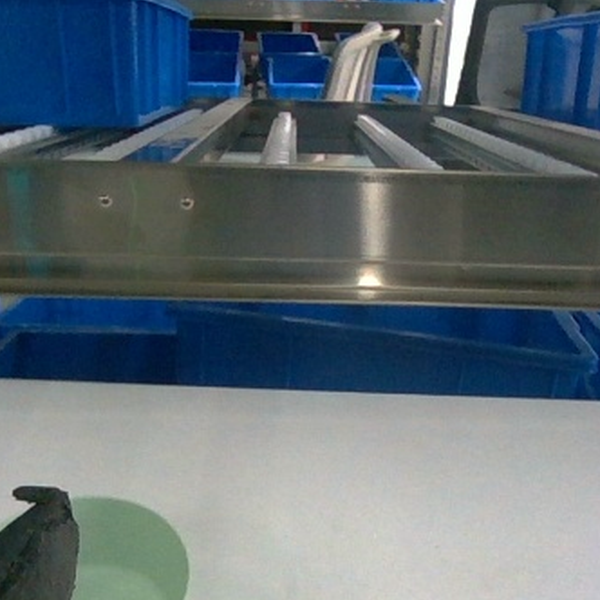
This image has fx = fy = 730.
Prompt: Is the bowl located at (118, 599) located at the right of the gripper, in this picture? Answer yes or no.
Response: No

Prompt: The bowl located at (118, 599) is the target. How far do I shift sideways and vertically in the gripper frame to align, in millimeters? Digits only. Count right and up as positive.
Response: (-117, -249)

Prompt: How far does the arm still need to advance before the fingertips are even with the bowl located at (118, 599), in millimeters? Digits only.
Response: 203

